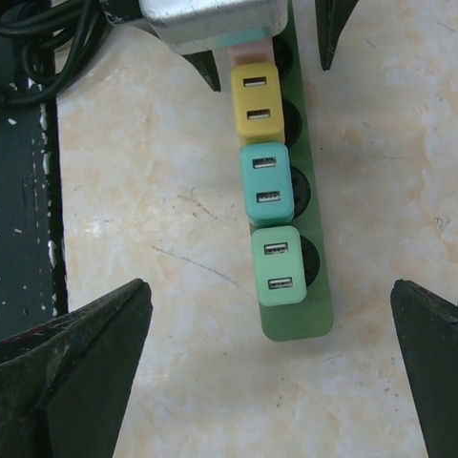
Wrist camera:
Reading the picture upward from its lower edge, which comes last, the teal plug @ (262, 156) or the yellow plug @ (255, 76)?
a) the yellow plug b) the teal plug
a) the yellow plug
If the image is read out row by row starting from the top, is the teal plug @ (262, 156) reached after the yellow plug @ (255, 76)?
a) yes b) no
a) yes
